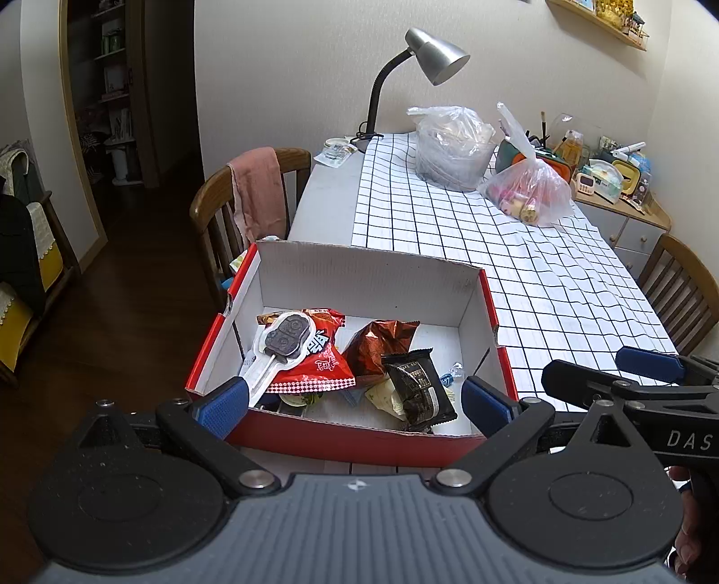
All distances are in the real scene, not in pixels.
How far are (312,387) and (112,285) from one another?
1.716 metres

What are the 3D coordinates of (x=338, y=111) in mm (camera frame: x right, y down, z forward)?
(-59, -635, 1014)

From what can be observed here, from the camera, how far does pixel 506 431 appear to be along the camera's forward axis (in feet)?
0.247

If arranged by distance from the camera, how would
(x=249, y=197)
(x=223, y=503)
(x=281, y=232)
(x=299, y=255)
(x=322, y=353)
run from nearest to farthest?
1. (x=223, y=503)
2. (x=322, y=353)
3. (x=299, y=255)
4. (x=249, y=197)
5. (x=281, y=232)

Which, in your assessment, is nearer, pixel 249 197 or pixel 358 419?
pixel 358 419

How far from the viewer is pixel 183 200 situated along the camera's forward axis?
83.72 inches

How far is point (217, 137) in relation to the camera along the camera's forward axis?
1067 mm

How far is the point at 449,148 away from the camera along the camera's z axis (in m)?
0.733

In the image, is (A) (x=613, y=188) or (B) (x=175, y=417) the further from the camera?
(A) (x=613, y=188)

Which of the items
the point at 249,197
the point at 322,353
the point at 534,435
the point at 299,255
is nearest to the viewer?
the point at 534,435

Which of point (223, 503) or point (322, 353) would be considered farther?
point (322, 353)

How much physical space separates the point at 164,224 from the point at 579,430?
2311mm

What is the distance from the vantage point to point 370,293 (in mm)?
427

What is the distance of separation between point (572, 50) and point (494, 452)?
1.397 metres

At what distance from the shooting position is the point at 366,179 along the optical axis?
772 millimetres

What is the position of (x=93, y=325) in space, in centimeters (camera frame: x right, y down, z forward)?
(-126.3, 12.8, 125.0)

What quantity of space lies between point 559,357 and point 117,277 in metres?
1.949

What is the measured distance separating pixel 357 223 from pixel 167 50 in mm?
2655

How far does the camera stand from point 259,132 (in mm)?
1061

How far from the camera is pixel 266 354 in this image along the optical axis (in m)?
0.311

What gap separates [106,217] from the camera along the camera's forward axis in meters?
1.963

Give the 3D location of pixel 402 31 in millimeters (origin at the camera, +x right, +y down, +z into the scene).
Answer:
(149, -856, 817)

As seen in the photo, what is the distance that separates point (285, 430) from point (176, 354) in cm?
118.1
